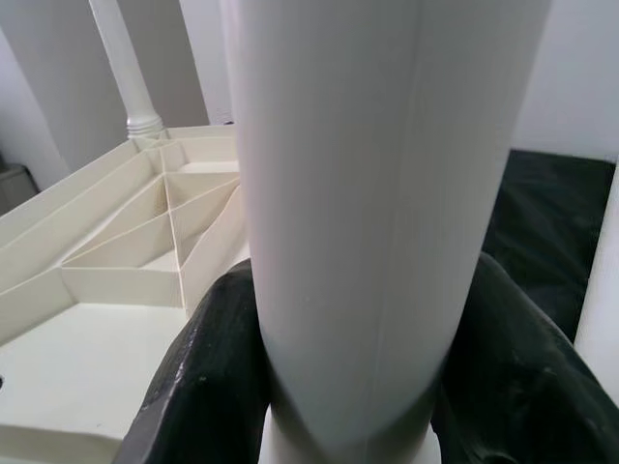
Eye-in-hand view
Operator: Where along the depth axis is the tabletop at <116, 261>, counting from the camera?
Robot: 10.5 inches.
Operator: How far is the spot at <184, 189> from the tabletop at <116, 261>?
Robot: 4.8 inches.
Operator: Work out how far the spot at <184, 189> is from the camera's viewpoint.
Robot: 14.7 inches.
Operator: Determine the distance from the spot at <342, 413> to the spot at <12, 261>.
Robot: 11.9 inches.
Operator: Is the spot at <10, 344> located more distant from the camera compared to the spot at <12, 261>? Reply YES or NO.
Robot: NO.
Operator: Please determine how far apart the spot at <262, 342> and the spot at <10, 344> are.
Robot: 8.9 inches.
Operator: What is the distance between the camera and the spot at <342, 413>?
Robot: 2.4 inches.
